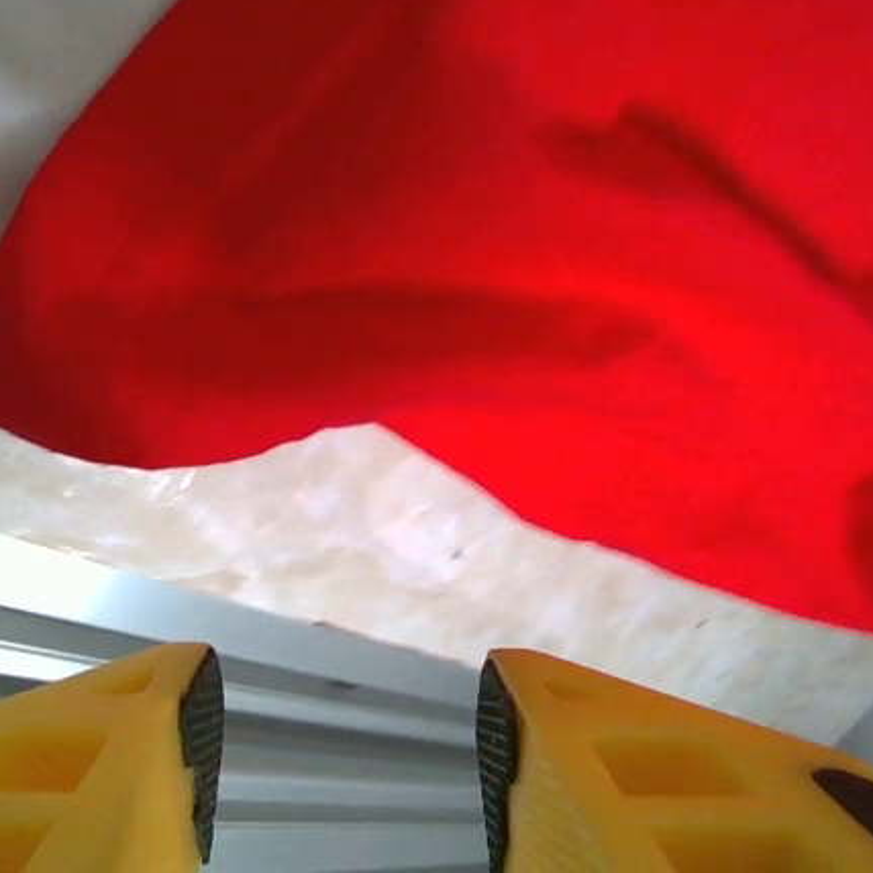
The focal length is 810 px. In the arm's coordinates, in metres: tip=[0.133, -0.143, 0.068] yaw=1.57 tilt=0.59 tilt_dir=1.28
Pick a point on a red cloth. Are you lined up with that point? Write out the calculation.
Red cloth: at (608, 194)
Where the gripper would land: (199, 477)
Offset right in the image ≈ 0.085 m
Offset up in the image ≈ 0.027 m
Image right, in the arm's axes = (cos(yaw), sin(yaw)) = (cos(1.57), sin(1.57)) = (0.001, 1.000)
Image up, in the arm's axes = (-sin(yaw), cos(yaw)) = (-1.000, 0.001)
Move = offset right * image right + offset up * image up = 0.085 * (0.001, 1.000) + 0.027 * (-1.000, 0.001) = (-0.027, 0.085) m
Goal = tip + move = (0.133, -0.143) + (-0.027, 0.085) = (0.106, -0.058) m
Length of the move = sqrt((-0.027)^2 + 0.085^2) = 0.089 m
Lined up (within 0.02 m)? 0.089 >= 0.02, so no
